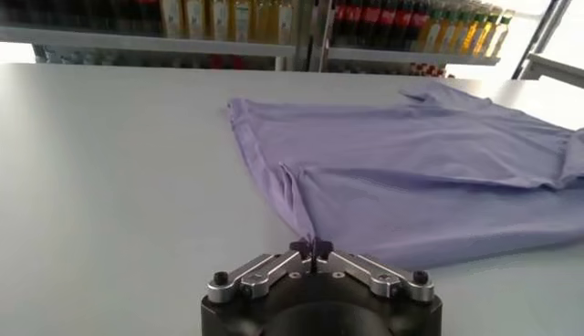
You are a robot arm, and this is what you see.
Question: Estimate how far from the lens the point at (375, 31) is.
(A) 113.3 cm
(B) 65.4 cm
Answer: (A)

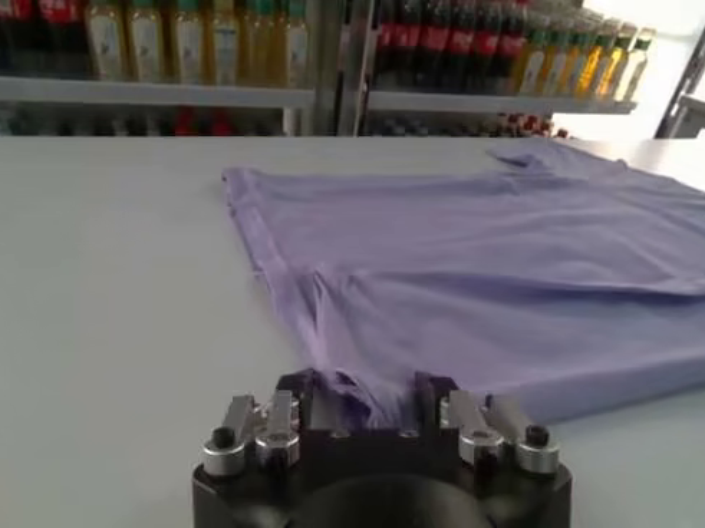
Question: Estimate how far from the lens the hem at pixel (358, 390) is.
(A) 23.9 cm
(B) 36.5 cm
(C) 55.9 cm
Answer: (A)

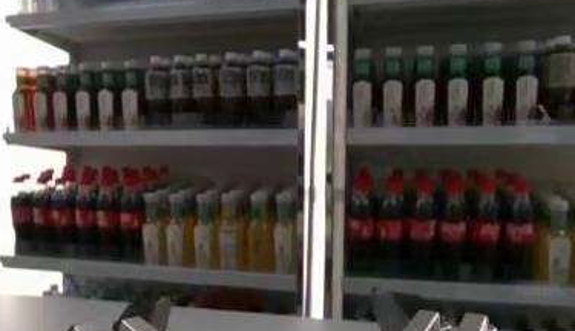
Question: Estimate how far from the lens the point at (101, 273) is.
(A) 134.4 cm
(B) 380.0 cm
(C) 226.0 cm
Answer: (A)

